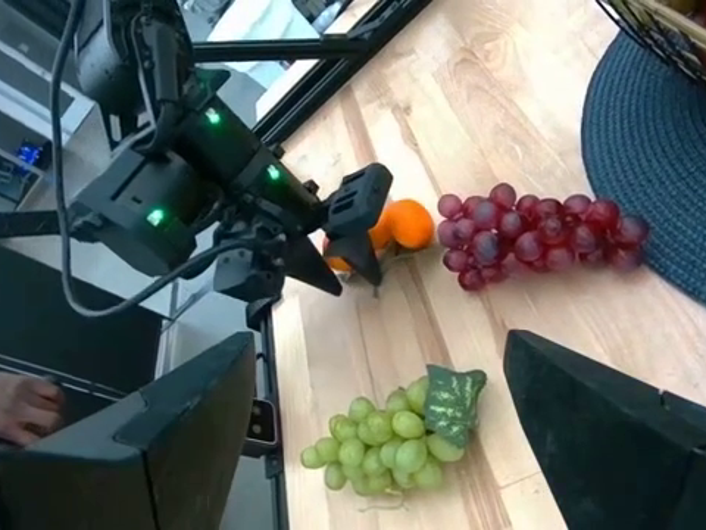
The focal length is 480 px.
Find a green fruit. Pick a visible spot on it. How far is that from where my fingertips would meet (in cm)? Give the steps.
Where the fingertips would meet: pixel (378, 349), depth ≈ 10.9 cm
Green fruit: pixel (446, 454), depth ≈ 29.0 cm
Ahead = object depth - fingertip depth = 29.0 - 10.9 = 18.1 cm
Right of the fingertips ≈ 5.9 cm
Down from the fingertips ≈ 9.6 cm
Total distance = √(ahead² + right² + down²) = √(18.1² + 5.9² + 9.6²) = 21.3 cm
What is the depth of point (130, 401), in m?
0.071
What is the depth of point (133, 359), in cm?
235.9
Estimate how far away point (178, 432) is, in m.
0.066
